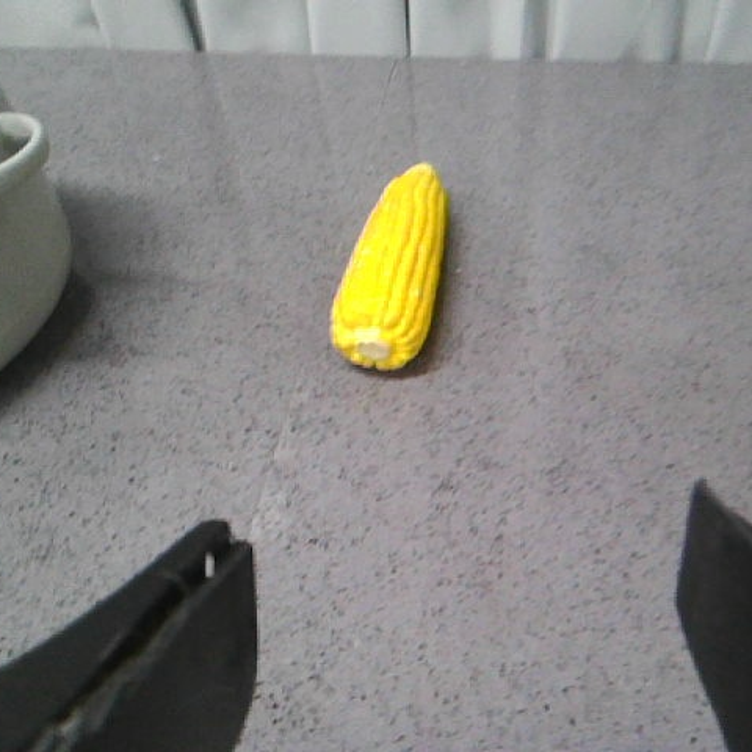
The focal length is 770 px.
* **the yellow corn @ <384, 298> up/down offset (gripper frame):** 0.04 m down
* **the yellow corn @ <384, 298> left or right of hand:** Left
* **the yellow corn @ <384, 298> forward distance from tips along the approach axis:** 0.27 m
